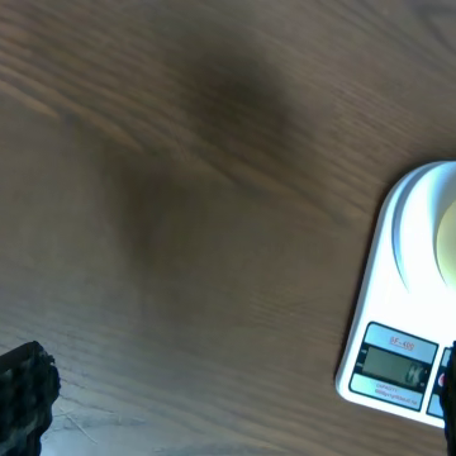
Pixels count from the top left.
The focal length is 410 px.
Prompt: What's the lateral misalignment of the white scale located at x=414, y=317 relative to the jaws?
Response: Right 129 mm.

Prompt: How far must the jaws travel forward to reach the level of the white scale?
Response: 192 mm.

